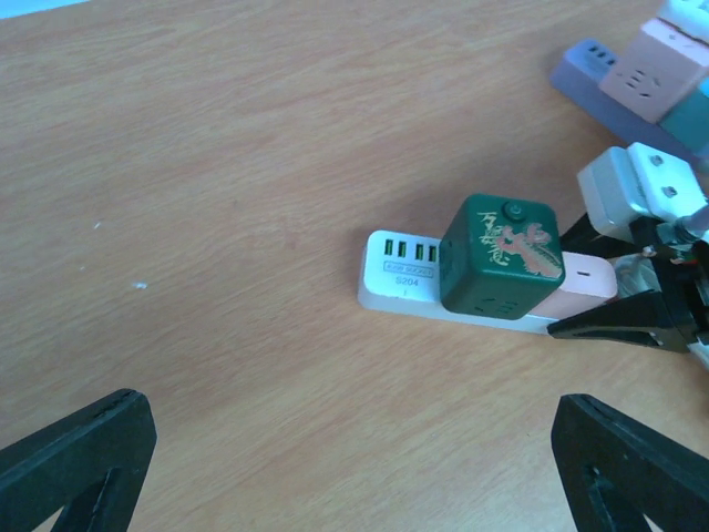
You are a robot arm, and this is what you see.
> Find: distance between gripper tips and the socket seen at 660,67. I need it in inches. Round it.
About 16 inches straight-line.
> Find: distance between gripper tips and the round button. I need it in inches. Round it.
About 7 inches straight-line.
> Find: distance between gripper tips and the green box seen at 501,246. I need it in inches. Round it.
About 7 inches straight-line.
